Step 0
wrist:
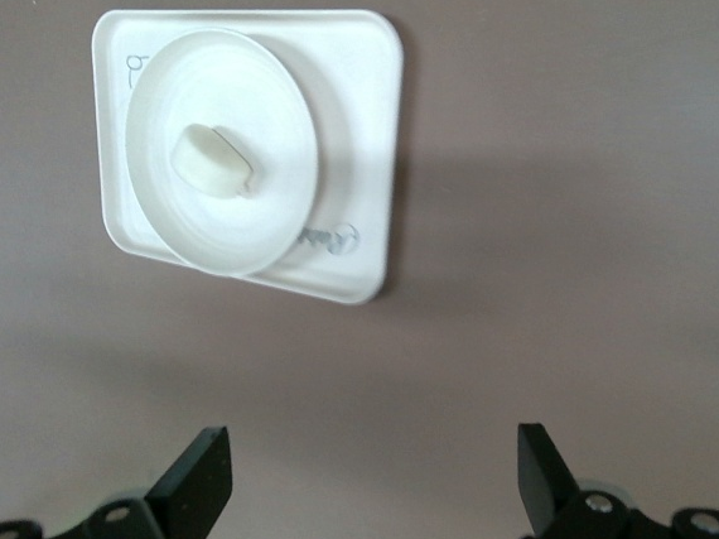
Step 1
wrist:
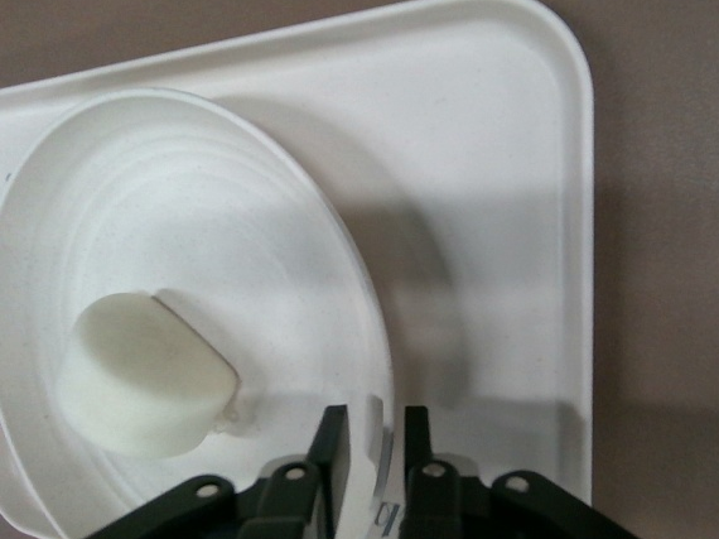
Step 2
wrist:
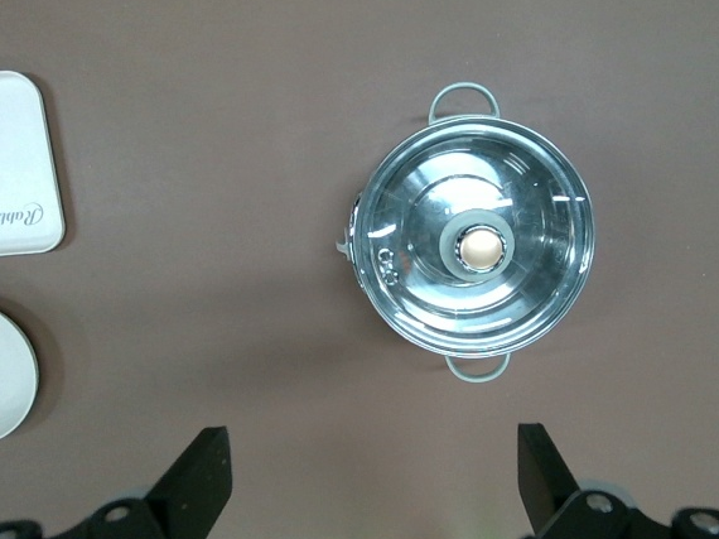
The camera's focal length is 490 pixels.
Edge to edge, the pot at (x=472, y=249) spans 24.4 cm.
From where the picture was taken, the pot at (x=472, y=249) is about 43.9 cm away.
